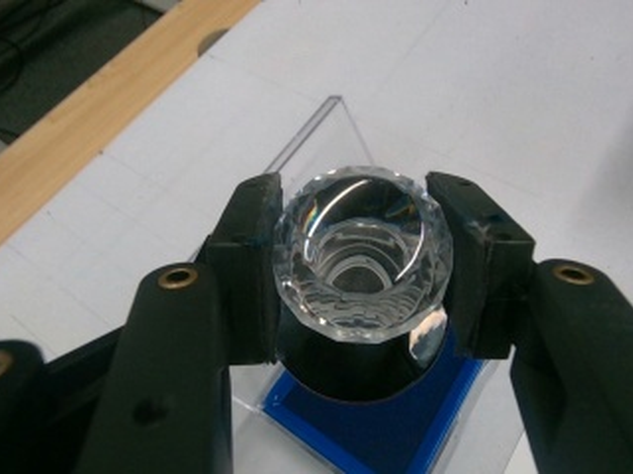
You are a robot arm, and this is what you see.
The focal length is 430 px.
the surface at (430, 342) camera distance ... 109 mm.
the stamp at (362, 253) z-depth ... 97 mm.
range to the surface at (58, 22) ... 1567 mm.
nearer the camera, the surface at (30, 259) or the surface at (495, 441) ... The surface at (495, 441).
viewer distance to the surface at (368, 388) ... 109 mm.
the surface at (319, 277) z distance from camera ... 94 mm.
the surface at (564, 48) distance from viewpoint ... 317 mm.
